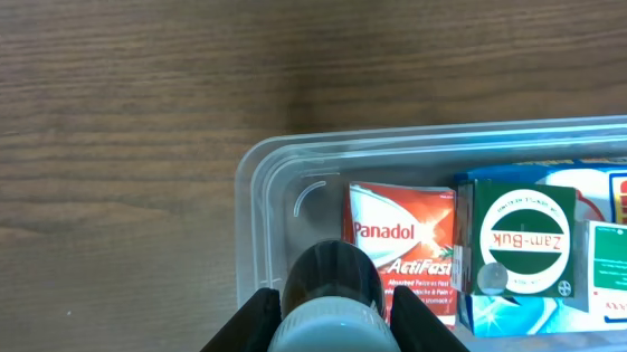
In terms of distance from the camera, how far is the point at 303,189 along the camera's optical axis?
0.822 feet

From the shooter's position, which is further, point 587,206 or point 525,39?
point 525,39

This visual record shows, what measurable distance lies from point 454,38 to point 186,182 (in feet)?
0.708

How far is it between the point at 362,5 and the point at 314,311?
240mm

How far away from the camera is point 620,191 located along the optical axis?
0.725 feet

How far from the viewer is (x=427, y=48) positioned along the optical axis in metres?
0.258

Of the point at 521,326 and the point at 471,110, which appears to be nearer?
the point at 521,326

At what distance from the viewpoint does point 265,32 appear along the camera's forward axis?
25.8 cm

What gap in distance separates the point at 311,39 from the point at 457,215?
0.155m

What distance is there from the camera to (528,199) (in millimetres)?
193

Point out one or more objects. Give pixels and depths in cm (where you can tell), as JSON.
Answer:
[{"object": "small dark bottle", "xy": [332, 289]}, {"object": "red Panadol box", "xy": [405, 238], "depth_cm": 20.8}]

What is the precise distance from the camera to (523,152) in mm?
248

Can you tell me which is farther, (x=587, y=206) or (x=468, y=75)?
(x=468, y=75)

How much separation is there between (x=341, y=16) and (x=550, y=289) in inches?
8.60

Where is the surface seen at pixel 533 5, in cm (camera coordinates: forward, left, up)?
(26.1, -16.3, 12.6)

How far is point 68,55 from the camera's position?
0.256 meters

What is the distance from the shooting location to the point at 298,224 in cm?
24.9

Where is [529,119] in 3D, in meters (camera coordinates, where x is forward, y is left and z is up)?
(0.255, -0.156, 0.041)
